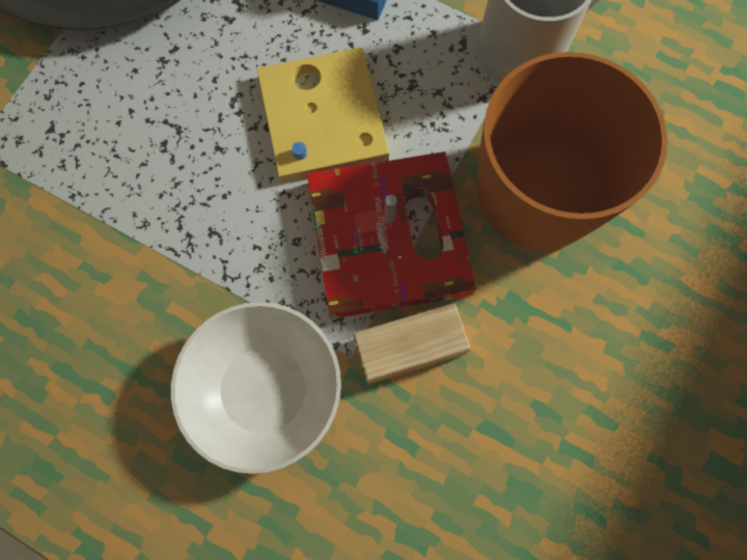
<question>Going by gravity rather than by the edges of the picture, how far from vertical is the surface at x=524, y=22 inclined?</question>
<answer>1°.</answer>
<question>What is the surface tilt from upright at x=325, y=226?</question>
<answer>90°.</answer>
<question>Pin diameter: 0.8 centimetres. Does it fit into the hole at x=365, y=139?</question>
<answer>Yes.</answer>
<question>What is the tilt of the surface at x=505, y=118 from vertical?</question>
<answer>6°.</answer>
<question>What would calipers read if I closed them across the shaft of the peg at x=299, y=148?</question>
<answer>1.2 centimetres.</answer>
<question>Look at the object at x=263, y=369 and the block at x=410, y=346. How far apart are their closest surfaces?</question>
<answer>1.9 centimetres.</answer>
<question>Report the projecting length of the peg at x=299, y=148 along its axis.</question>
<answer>1.1 centimetres.</answer>
